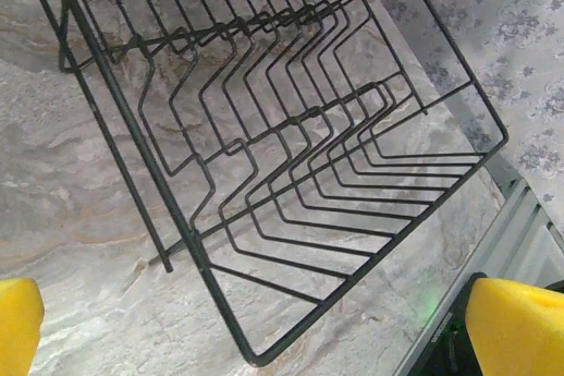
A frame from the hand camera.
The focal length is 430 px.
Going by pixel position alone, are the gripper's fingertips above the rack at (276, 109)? No.
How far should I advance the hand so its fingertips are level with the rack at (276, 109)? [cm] Approximately 31.0 cm.
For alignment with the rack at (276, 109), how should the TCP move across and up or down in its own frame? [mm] Go 21 mm to the right and 75 mm down.
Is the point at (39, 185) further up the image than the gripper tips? Yes.
